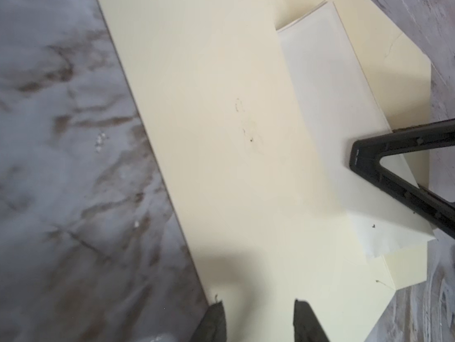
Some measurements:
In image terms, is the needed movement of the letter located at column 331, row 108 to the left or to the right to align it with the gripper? Left
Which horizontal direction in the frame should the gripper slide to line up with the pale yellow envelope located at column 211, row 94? Left
